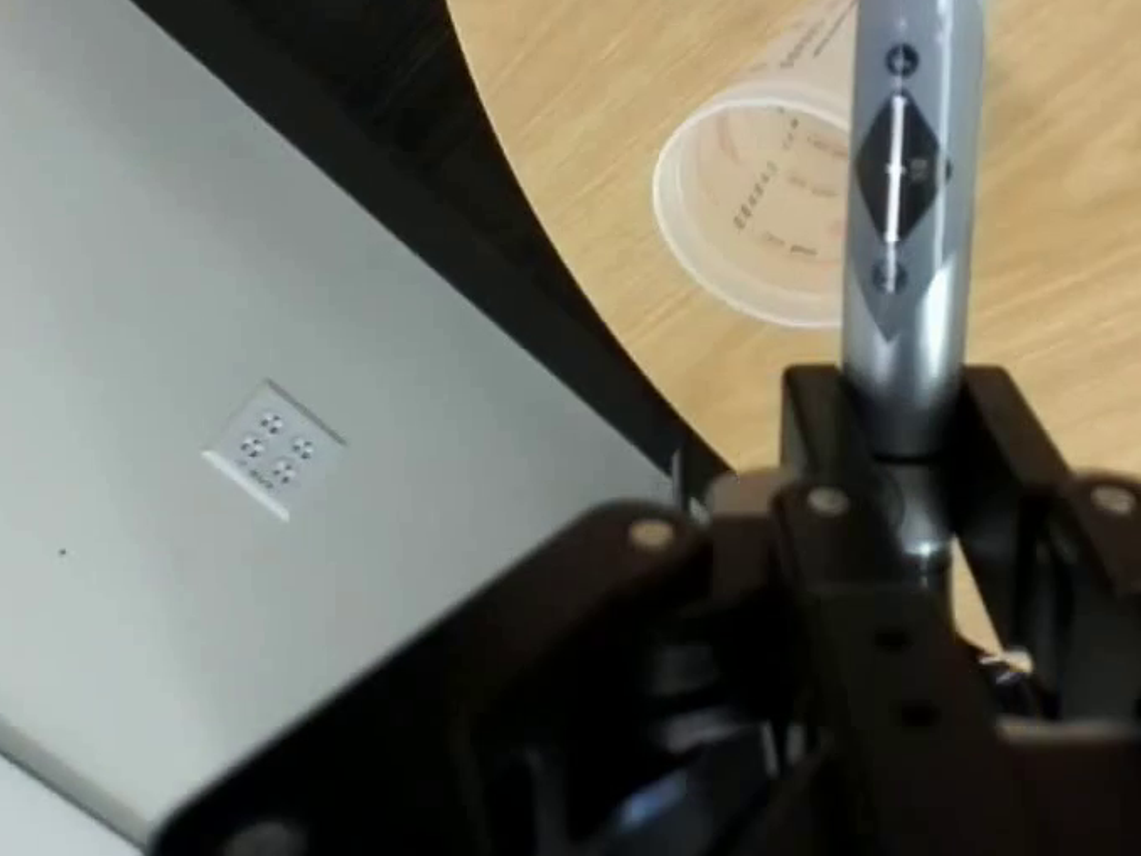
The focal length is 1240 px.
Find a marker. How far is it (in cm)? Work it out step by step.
Location: (921, 90)
Edges: (853, 104), (979, 111)
Size in the image = sqrt((979 - 853)^2 + (111 - 104)^2) = 126 px
Actual size ≈ 1.5 cm
Distance from the camera = focal length * actual size / size in the image = 1240 * 1.5 / 126 = 14.8 cm
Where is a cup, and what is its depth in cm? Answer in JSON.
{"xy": [750, 208], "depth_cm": 44.5}
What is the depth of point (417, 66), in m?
1.512
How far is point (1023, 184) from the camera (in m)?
0.493
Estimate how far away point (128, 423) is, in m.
1.275
